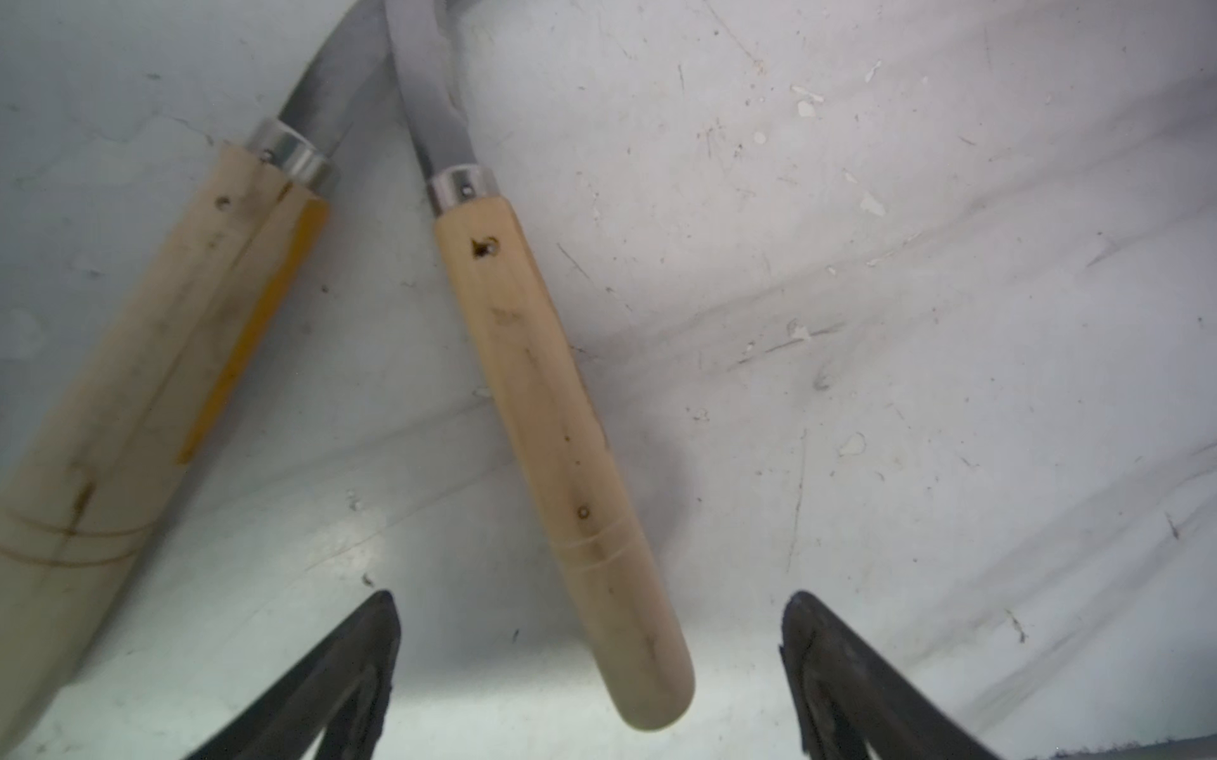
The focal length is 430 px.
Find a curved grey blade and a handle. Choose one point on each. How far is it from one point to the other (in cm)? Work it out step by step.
Curved grey blade: at (344, 83), depth ≈ 10.1 cm
Handle: at (589, 520), depth ≈ 10.1 cm
Offset across the image ≈ 11.3 cm
Depth offset = 10.1 - 10.1 = 0.0 cm
Distance = √(offset across the image² + depth offset²) = √(11.3² + 0.0²) = 11.3 cm
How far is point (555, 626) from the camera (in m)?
0.124
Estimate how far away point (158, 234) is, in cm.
10.2
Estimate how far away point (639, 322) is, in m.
0.125
